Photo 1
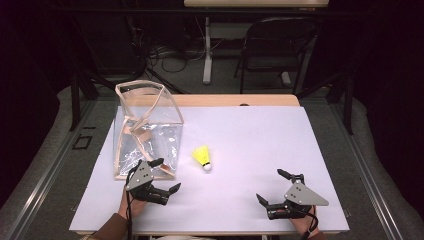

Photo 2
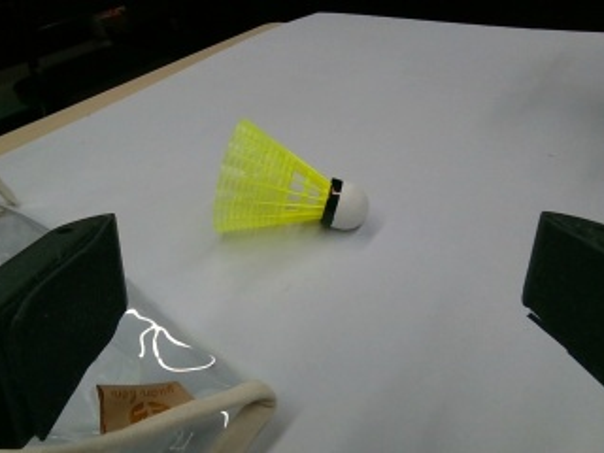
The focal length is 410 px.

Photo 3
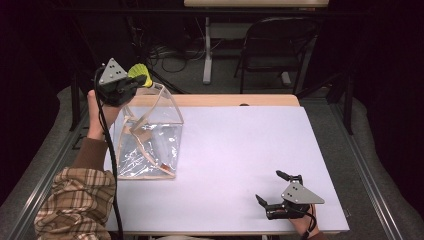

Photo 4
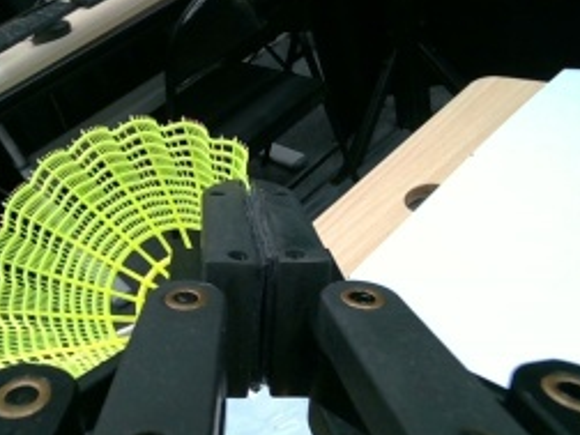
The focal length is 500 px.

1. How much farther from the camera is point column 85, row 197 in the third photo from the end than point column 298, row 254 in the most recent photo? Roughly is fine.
0.19 meters
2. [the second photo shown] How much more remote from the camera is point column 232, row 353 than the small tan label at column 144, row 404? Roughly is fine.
0.04 meters
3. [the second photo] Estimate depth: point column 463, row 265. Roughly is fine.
0.21 meters
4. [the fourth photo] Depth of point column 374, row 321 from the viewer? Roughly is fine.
0.07 meters
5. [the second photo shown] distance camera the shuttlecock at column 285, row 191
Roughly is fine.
0.21 meters
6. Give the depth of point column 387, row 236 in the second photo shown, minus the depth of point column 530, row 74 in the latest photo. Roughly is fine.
-1.15 meters
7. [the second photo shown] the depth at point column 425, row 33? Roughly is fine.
0.50 meters
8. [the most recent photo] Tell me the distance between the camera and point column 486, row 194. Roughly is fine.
0.51 meters
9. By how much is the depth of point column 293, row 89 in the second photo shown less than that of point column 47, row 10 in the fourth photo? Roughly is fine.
0.89 meters
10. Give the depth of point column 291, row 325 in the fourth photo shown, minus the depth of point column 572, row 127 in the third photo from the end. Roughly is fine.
-0.22 meters
